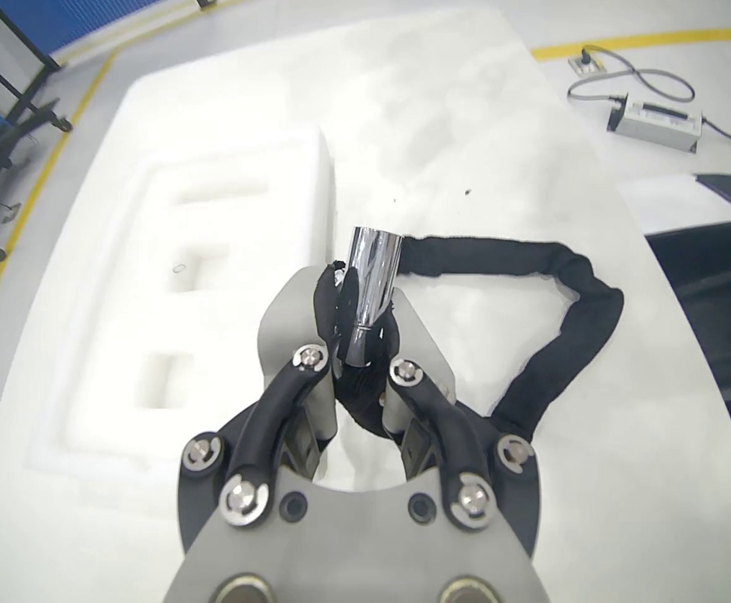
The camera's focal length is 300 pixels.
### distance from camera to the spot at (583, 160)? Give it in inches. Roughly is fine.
About 11 in

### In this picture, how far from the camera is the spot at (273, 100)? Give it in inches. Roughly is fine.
About 15 in

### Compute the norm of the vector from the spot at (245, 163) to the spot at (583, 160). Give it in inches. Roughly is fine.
About 13 in

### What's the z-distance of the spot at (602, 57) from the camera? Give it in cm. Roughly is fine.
About 114 cm

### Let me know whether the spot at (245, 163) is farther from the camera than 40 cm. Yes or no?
No

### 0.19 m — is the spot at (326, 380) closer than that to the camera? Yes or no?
Yes

